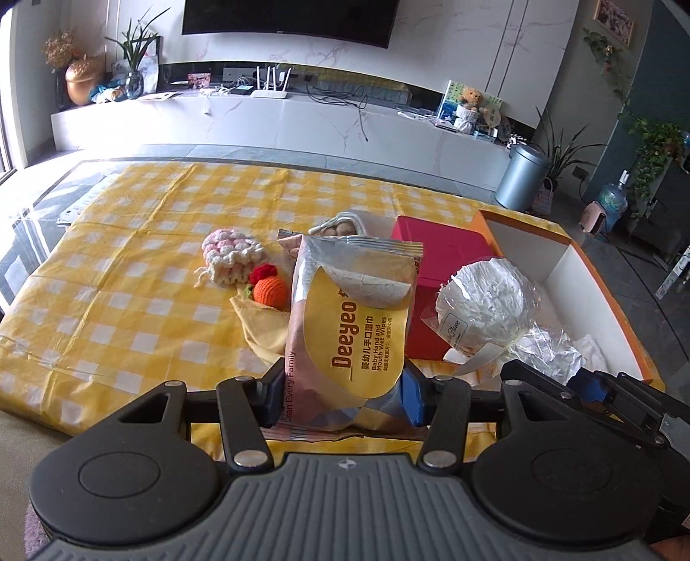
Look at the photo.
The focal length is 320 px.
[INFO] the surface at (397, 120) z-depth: 158 centimeters.
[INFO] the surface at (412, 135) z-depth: 164 centimeters.
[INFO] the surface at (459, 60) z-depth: 149 centimeters.
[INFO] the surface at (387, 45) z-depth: 138 centimeters.
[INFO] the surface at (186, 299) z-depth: 36 centimeters.
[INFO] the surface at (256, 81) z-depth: 155 centimeters.
